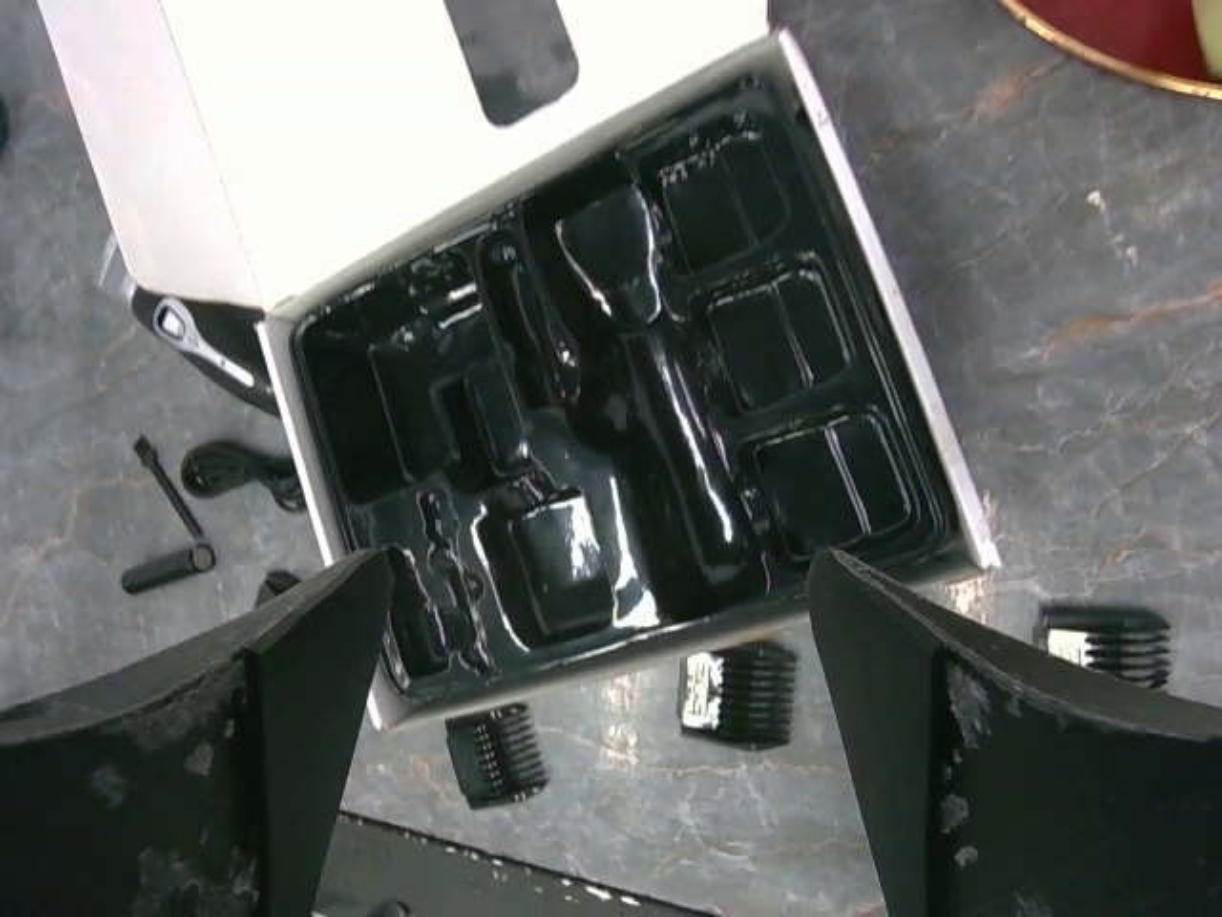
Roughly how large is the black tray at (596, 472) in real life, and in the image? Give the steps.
Actual span: about 25.4 cm
Edge pixels: (332, 490), (883, 311)
Span in pixels = sqrt((883 - 332)^2 + (490 - 311)^2) = 579 px
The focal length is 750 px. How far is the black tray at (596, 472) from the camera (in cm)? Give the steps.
Distance = focal length * actual span / span in pixels = 750 * 25.4 / 579 = 32.9 cm
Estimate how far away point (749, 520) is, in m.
0.288
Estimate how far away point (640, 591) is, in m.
0.302
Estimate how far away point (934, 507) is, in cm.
26.2
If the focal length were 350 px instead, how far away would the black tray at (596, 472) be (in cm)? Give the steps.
Distance = focal length * actual span / span in pixels = 350 * 25.4 / 579 = 15.4 cm
